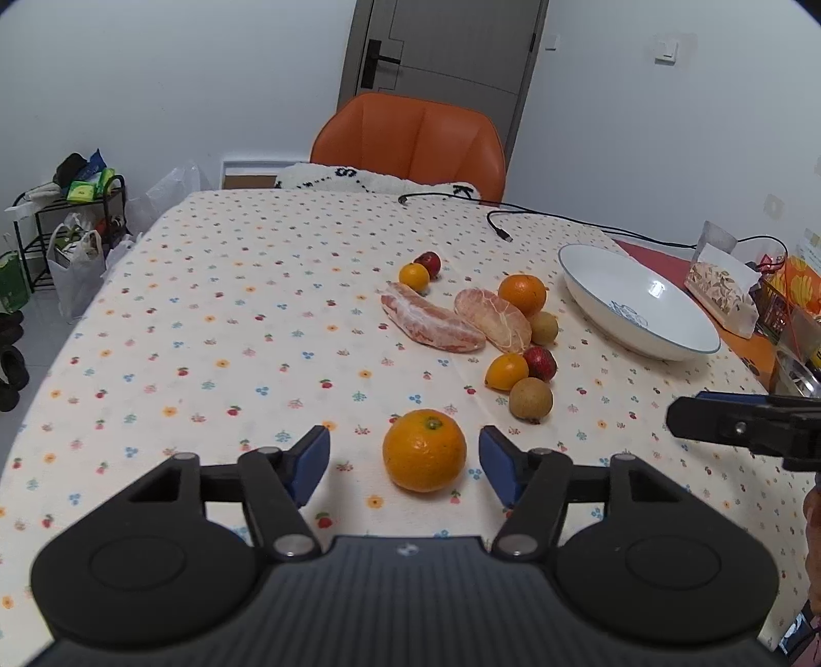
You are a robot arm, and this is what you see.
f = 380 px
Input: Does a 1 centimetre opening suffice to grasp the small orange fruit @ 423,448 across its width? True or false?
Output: False
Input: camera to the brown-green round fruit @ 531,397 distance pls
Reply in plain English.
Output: The brown-green round fruit @ 531,397 sits about 21.5 centimetres away.
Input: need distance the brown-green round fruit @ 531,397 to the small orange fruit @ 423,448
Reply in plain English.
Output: About 8.7 centimetres.
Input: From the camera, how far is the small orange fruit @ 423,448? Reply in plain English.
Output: 15.9 centimetres, roughly.
